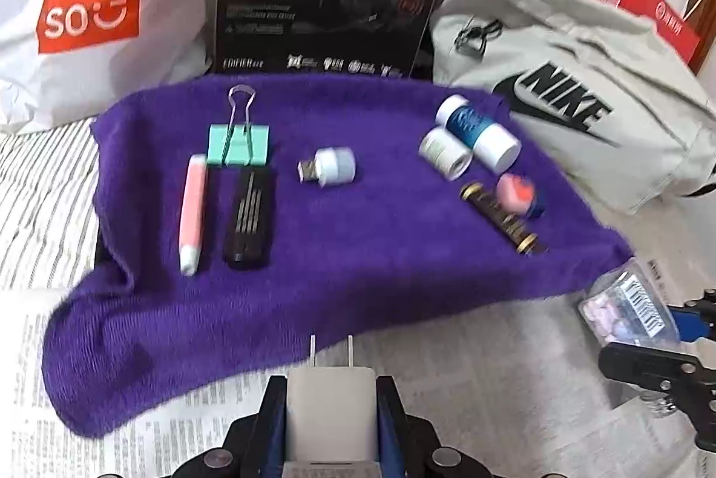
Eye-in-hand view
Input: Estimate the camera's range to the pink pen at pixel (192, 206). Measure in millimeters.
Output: 194
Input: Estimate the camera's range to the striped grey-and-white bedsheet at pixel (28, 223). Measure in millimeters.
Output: 194
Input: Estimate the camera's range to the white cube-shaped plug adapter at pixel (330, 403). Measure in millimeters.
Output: 101
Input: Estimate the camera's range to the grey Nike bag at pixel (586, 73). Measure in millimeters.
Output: 256
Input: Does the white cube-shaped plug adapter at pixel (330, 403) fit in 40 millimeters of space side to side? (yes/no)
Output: yes
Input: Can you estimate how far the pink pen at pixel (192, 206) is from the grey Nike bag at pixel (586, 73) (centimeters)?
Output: 38
